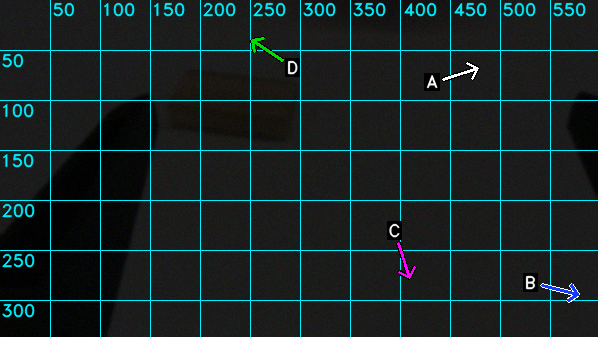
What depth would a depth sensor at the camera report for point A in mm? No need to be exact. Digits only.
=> 319
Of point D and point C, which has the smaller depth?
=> point C
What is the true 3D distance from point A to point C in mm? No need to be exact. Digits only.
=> 157
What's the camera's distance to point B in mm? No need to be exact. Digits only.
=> 210
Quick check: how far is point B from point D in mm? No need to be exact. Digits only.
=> 231
